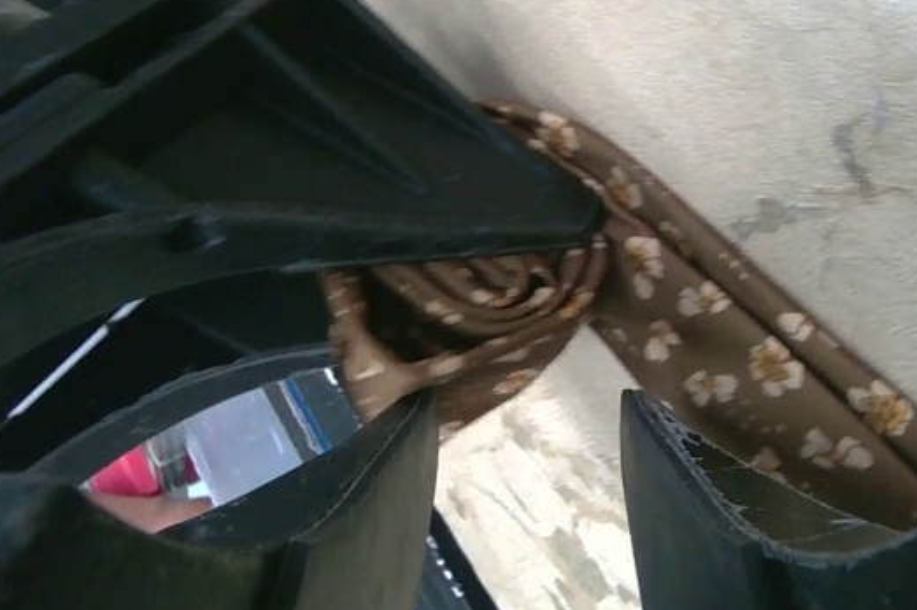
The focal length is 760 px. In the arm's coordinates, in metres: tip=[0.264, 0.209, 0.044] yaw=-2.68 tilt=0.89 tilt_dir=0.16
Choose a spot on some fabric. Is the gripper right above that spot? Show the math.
Fabric: pixel (456, 328)
Where the gripper would land: (636, 328)
Offset right in the image ≈ -0.015 m
Offset up in the image ≈ 0.011 m
Image right, in the arm's axes = (cos(yaw), sin(yaw)) = (cos(-2.68), sin(-2.68)) = (-0.895, -0.445)
Image up, in the arm's axes = (-sin(yaw), cos(yaw)) = (0.445, -0.895)
Move = offset right × image right + offset up × image up = -0.015 × (-0.895, -0.445) + 0.011 × (0.445, -0.895) = (0.018, -0.003) m
Target = tip + move = (0.264, 0.209) + (0.018, -0.003) = (0.282, 0.206) m
Distance to move = √(0.018² + (-0.003)²) = 0.018 m
Lined up (within 0.02 m)? 0.018 < 0.02, so yes
